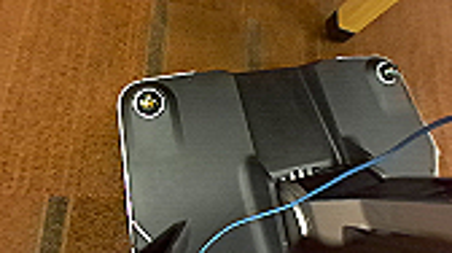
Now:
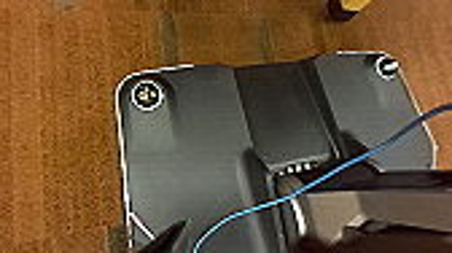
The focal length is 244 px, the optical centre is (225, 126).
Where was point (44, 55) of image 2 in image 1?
[34, 21]
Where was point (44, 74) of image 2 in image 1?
[30, 38]
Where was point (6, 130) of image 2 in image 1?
out of view
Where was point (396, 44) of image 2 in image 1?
hidden
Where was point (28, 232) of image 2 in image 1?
out of view
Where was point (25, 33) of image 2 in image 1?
out of view
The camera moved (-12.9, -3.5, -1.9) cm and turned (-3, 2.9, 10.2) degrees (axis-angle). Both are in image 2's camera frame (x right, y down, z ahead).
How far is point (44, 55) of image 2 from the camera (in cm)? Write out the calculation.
Match in image 1: (34, 21)
Lens distortion: small
Corrected for the turn = (34, 21) rotated by (3, -2.9, -10.2) degrees = (-9, 40)
Shift in x = -9 − 44 = -53 px
Pixels from centre = -9 − 225 = -234 px
Depth = (focal length × move right − pixels from centre × move ahead) / shift = (244 × (-12.9) − (-234) × (-1.9)) / (-53) = (-3147.6 − 444.6) / (-53) = -3592.2 / (-53) = 67.8 cm
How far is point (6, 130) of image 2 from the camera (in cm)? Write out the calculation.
Match in image 1: out of view, so can't triangulate
Depth by eye ≈ 62.2 cm
